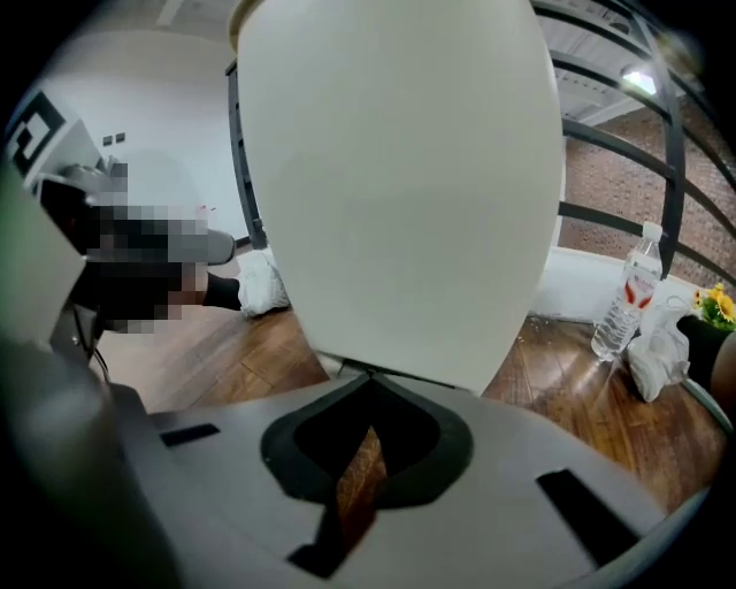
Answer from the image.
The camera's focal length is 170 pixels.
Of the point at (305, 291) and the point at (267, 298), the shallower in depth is the point at (305, 291).
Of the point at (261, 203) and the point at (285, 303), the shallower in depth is the point at (261, 203).
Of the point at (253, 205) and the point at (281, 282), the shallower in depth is the point at (281, 282).
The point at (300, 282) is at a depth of 105 mm.
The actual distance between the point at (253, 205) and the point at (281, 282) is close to 470 mm.
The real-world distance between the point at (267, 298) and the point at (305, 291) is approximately 306 mm.
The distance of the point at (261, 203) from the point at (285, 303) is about 333 mm.
